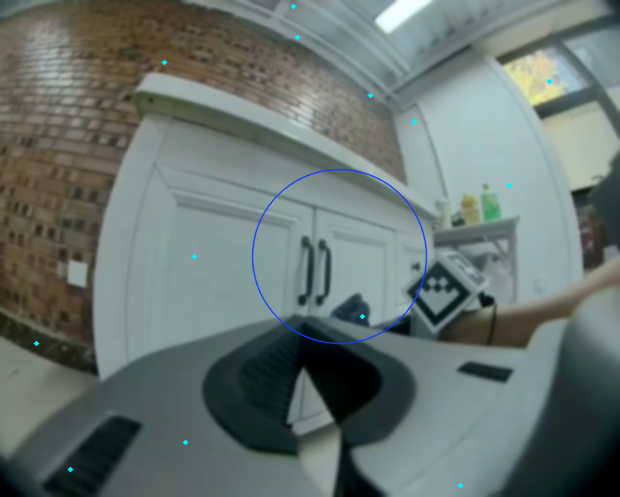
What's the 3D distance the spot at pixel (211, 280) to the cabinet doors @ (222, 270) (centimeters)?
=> 2.4 cm
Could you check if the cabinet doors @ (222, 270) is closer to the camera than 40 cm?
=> Yes
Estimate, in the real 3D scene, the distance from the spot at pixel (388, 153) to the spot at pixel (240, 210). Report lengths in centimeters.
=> 187.6 cm
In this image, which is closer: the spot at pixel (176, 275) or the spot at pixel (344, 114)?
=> The spot at pixel (176, 275)
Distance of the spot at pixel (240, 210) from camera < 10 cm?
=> No
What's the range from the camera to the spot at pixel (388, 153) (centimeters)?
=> 160.3 cm
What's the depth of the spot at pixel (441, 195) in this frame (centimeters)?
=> 147.6 cm
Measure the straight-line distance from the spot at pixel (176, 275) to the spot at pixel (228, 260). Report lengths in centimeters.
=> 8.2 cm
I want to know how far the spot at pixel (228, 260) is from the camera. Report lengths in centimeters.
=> 26.2 cm
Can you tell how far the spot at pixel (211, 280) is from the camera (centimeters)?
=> 24.4 cm
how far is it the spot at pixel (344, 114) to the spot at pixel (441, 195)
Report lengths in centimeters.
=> 122.3 cm
